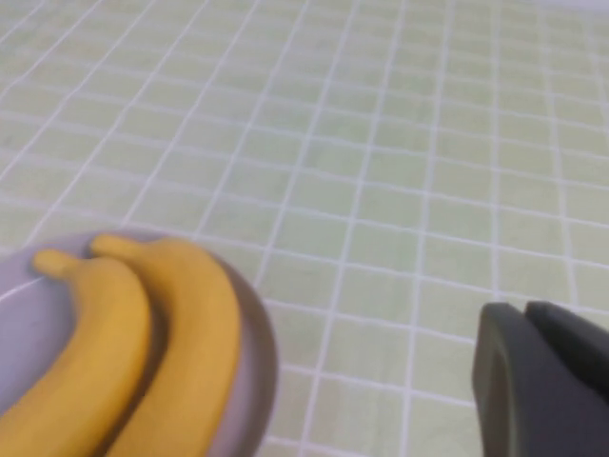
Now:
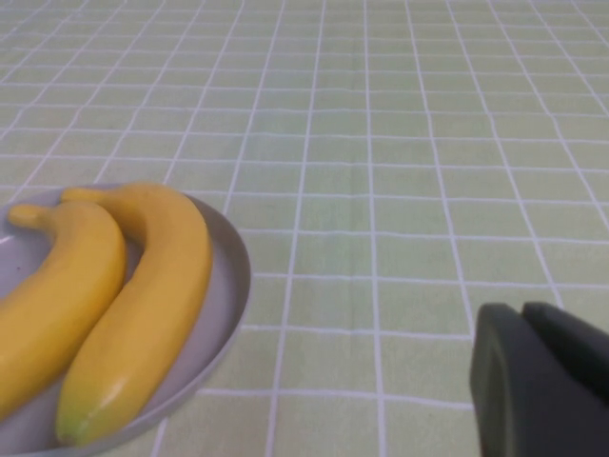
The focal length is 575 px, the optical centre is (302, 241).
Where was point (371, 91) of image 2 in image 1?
[437, 130]
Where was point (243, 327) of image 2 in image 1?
[261, 434]
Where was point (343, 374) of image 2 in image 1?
out of view
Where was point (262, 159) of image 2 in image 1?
[308, 207]
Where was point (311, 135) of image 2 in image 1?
[364, 182]
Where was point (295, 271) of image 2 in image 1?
[324, 368]
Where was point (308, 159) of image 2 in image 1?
[358, 215]
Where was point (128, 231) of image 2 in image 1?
[157, 302]
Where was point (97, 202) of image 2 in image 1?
[127, 259]
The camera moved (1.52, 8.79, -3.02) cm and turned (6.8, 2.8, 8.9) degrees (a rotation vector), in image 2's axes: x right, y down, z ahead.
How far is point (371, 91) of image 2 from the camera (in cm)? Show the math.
Match in image 1: (437, 130)
Lens distortion: small
With the camera's turn undone = (437, 130) rotated by (-6.8, -2.8, -8.9) degrees = (393, 183)
Parallax in y = 183 - 91 = 92 px
Pixels from centre = 183 - 241 = -58 px
Depth = (focal length * move down - pixels from centre * move ahead) / parallax = (575 * 8.79 - (-58) * (-3.02)) / 92 = (5054.25 - 175.16) / 92 = 4879.09 / 92 = 53.0 cm
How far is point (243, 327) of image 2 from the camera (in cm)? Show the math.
Match in image 1: (261, 434)
Lens distortion: small
With the camera's turn undone = (261, 434) rotated by (-6.8, -2.8, -8.9) degrees = (268, 521)
Parallax in y = 521 - 327 = 194 px
Pixels from centre = 521 - 241 = 280 px
Depth = (focal length * move down - pixels from centre * move ahead) / parallax = (575 * 8.79 - 280 * (-3.02)) / 194 = (5054.25 - (-845.6)) / 194 = 5899.85 / 194 = 30.4 cm
